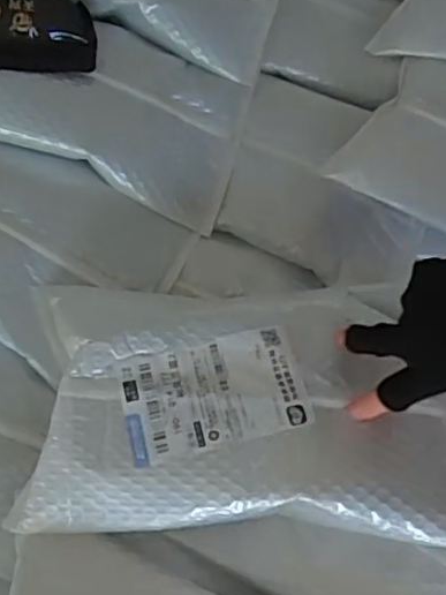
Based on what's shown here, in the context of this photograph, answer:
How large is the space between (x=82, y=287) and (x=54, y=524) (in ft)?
0.574

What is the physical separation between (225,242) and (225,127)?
0.106 metres

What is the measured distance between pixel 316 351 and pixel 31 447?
22.5cm

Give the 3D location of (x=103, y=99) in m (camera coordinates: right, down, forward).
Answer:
(-0.104, -0.171, 0.556)

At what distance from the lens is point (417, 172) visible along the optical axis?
58.0 centimetres

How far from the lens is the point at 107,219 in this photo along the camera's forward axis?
563mm

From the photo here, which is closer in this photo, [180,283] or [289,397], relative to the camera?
[289,397]

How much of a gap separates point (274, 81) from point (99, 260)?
257 millimetres

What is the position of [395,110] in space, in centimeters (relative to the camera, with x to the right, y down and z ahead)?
(15.7, -17.0, 59.1)

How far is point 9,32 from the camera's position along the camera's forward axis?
1.794ft

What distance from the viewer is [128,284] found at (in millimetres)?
556

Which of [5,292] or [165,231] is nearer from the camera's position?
[5,292]

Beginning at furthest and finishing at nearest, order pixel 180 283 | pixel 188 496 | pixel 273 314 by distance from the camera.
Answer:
pixel 180 283 → pixel 273 314 → pixel 188 496

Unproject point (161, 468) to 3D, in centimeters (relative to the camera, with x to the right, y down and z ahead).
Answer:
(-4.1, 11.4, 46.3)

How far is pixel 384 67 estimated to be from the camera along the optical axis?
0.640m

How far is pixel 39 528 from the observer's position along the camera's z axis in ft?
1.533

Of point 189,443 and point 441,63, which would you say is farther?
point 441,63

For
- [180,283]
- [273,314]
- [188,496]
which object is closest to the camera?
[188,496]

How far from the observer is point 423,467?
0.497m

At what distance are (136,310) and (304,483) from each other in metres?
0.176

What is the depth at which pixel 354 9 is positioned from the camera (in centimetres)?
65.0

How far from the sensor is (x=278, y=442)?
1.559 feet

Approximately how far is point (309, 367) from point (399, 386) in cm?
6.9
